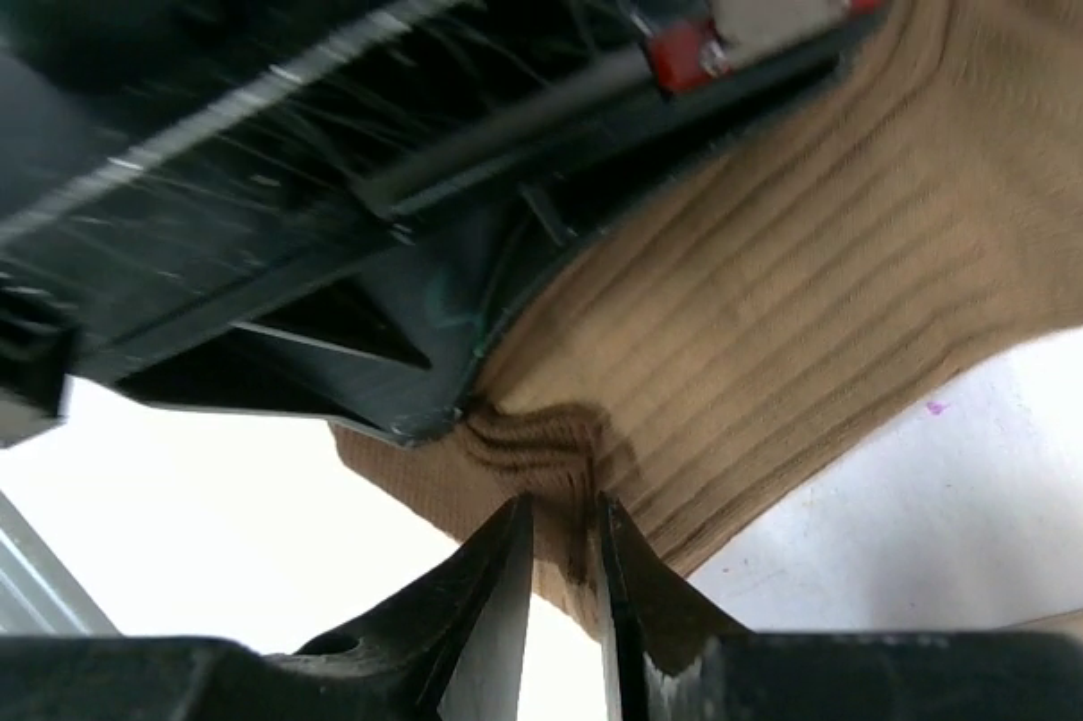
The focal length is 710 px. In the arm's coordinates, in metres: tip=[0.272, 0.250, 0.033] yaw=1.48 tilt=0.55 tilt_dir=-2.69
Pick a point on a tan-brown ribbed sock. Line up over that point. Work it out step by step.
Tan-brown ribbed sock: pixel (944, 213)
Going straight down, the gripper lands at: (580, 486)
Offset right in the image ~ 0.066 m
Offset up in the image ~ 0.061 m
Image right, in the arm's axes = (cos(yaw), sin(yaw)) = (cos(1.48), sin(1.48)) = (0.091, 0.996)
Image up, in the arm's axes = (-sin(yaw), cos(yaw)) = (-0.996, 0.091)
Move = offset right * image right + offset up * image up = 0.066 * (0.091, 0.996) + 0.061 * (-0.996, 0.091) = (-0.055, 0.071) m
Goal = tip + move = (0.272, 0.250) + (-0.055, 0.071) = (0.217, 0.321) m
Distance to move = sqrt((-0.055)**2 + 0.071**2) = 0.090 m
Lined up before moving (within 0.02 m)? 0.090 >= 0.02, so no
